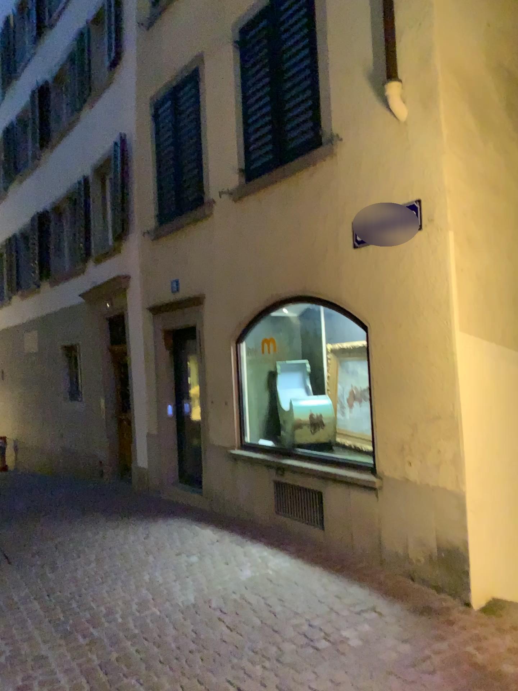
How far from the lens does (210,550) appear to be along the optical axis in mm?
4949

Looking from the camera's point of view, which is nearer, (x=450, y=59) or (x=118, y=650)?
(x=118, y=650)

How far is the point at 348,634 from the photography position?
3271 millimetres

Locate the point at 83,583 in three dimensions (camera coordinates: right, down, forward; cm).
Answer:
(-136, 191, 445)

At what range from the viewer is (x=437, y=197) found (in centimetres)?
371

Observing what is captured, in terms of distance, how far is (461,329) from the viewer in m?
3.82

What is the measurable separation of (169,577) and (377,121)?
3.76 metres

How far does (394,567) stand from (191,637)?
1.52 metres

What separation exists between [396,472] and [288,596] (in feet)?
3.69

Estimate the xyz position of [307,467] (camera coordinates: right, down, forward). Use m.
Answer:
(0.42, 1.09, 4.83)

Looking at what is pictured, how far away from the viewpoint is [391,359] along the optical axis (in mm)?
4105

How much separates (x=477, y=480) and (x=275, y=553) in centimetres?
191

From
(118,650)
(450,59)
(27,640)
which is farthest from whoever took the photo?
(450,59)

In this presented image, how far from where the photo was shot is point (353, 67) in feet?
14.4

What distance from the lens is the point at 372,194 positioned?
423 centimetres

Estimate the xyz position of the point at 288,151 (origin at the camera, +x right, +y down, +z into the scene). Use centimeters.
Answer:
(27, -163, 500)

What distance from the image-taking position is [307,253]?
4836 millimetres

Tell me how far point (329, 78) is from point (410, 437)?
2904 mm

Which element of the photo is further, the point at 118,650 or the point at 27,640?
the point at 27,640

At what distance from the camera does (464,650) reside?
3023 millimetres

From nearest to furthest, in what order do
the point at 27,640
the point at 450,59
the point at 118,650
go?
the point at 118,650
the point at 27,640
the point at 450,59

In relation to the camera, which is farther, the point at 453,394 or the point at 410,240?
the point at 410,240

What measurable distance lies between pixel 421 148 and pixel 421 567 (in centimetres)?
281
